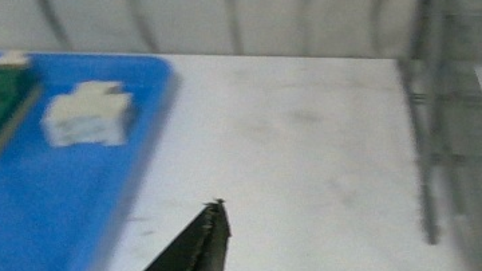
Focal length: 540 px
Tell me: right or left, which way does the white block seen at [86, 116] have to move to be centred across the width of the photo?
right

if the fingers only open to 0.19 meters, is the white block seen at [86, 116] too wide for them? Yes or no?
no

